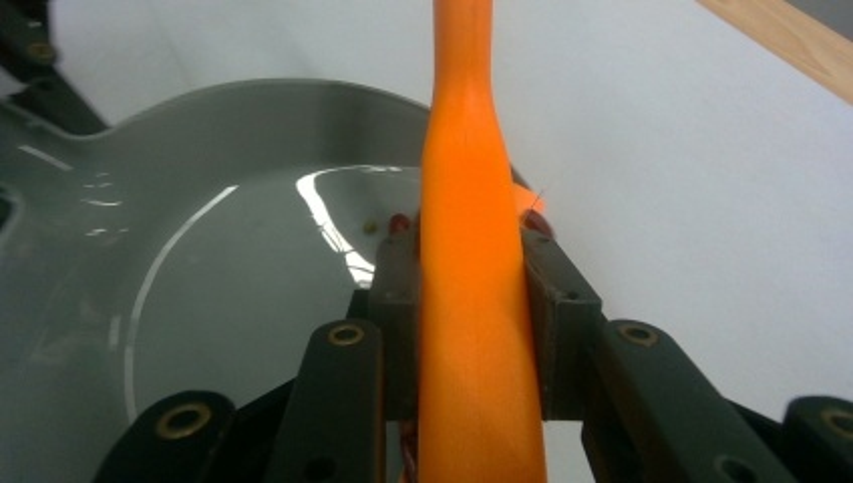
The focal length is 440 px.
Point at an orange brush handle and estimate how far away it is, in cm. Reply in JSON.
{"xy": [481, 423], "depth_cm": 7.3}
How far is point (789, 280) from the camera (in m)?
0.179
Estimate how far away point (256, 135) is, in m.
0.185
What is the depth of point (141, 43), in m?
0.227
